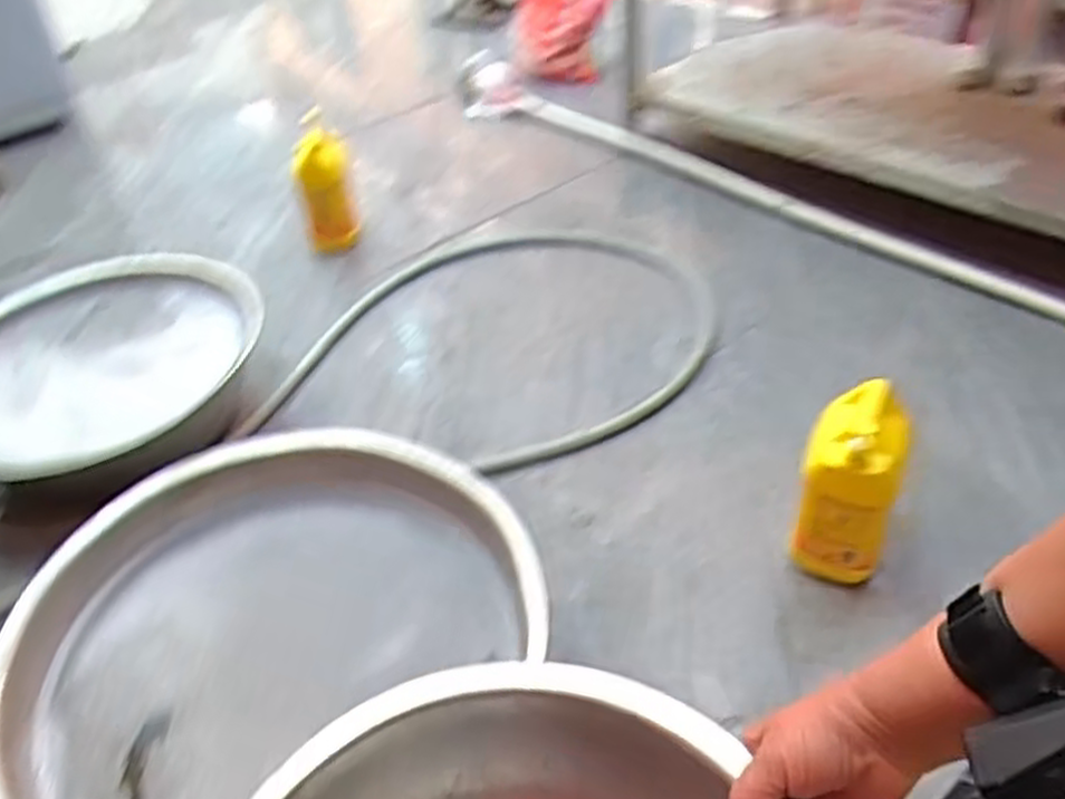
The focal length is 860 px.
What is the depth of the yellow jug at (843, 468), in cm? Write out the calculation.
Opposite edges: (878, 377), (827, 582)
True size ≈ 32.2 cm
Apparent size = √((878 − 827)² + (582 − 377)²) = 211 px
Depth = focal length × true size ÷ apparent size = 860 × 32.2 ÷ 211 = 131.2 cm
